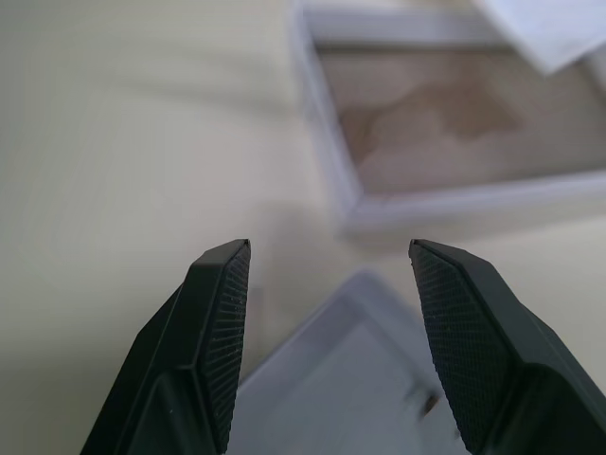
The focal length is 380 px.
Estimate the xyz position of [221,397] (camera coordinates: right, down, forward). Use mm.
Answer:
(-14, 32, 69)

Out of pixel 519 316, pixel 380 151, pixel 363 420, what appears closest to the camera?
pixel 519 316

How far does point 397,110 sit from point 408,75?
25mm

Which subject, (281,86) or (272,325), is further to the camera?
(281,86)

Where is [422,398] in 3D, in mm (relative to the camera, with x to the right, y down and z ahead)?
(39, 54, 116)

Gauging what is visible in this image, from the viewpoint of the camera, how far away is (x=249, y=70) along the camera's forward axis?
15.6cm

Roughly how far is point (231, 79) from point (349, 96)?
1.99 inches

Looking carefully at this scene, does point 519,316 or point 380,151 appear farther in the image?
point 380,151

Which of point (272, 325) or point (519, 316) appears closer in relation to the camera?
point (519, 316)

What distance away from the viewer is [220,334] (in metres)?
0.069

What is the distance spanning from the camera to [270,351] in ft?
0.360

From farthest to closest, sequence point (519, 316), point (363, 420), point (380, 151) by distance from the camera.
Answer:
point (380, 151), point (363, 420), point (519, 316)

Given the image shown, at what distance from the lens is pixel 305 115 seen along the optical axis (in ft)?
0.497

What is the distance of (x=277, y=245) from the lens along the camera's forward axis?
12.4 centimetres

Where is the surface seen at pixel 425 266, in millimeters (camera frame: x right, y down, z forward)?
(33, 10, 96)

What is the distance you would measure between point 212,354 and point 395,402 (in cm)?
7.4

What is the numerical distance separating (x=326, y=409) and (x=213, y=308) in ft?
0.199

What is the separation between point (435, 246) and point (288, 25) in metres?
0.130

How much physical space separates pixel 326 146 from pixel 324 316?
0.217 ft

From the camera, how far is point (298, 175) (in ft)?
0.455

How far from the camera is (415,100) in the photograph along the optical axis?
0.171m

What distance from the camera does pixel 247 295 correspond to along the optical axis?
4.50 inches

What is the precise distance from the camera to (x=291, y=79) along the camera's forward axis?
0.518ft
